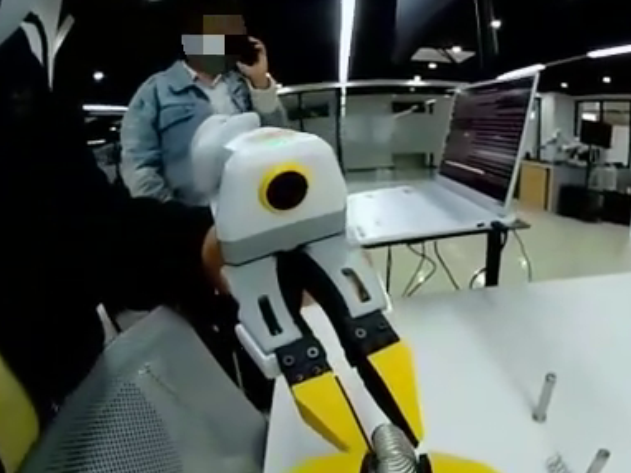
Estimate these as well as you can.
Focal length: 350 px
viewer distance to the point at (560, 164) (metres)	3.90
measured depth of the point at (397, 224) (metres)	0.54
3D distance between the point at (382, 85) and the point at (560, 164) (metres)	3.23
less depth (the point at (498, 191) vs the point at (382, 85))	point at (498, 191)
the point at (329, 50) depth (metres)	4.93
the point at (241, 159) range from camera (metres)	0.17
